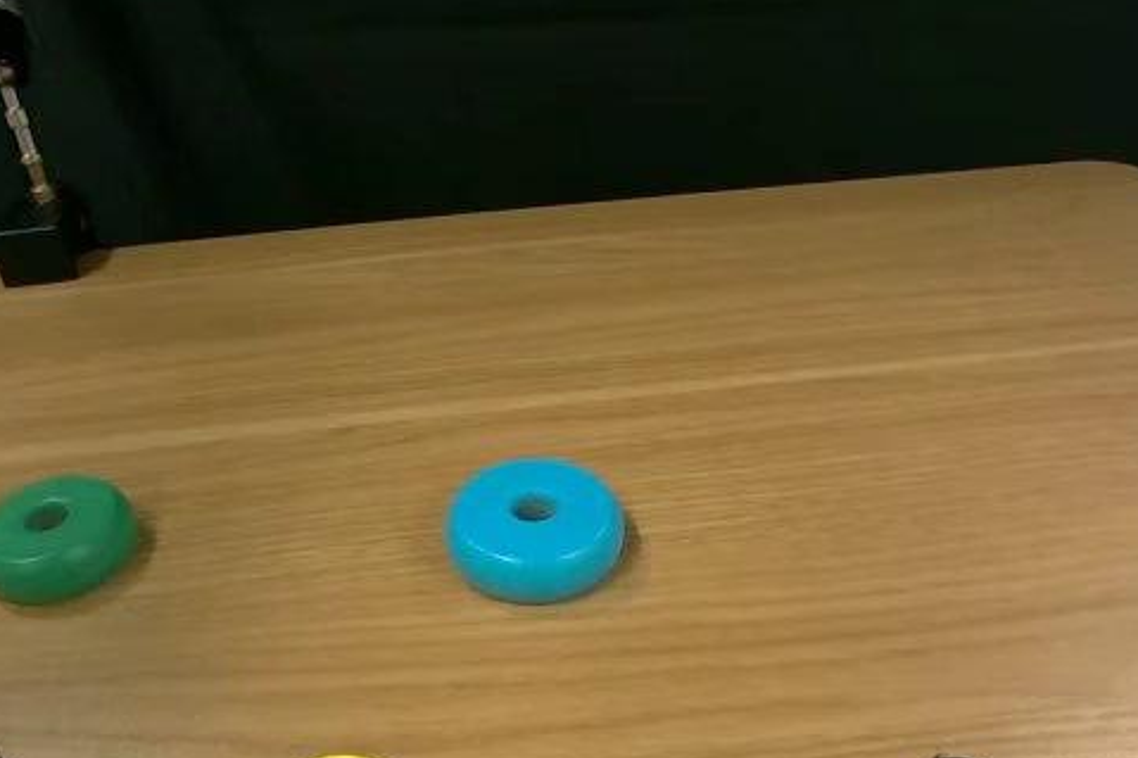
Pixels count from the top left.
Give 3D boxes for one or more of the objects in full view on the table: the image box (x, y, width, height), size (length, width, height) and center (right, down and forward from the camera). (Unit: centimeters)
blue ring: [447, 459, 178, 145]; [5.8, 5.5, 2.2]; [-1.1, 5.6, 32.4] cm

